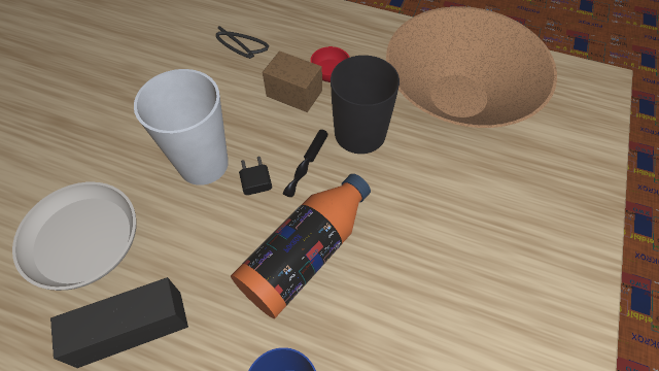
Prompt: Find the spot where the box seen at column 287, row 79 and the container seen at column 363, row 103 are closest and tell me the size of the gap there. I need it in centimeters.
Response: 3.9

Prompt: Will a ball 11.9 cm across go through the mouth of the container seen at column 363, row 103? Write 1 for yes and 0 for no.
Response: 0

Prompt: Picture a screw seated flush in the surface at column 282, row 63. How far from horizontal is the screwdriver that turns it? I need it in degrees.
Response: 90

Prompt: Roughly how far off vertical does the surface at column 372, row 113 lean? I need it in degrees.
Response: 2

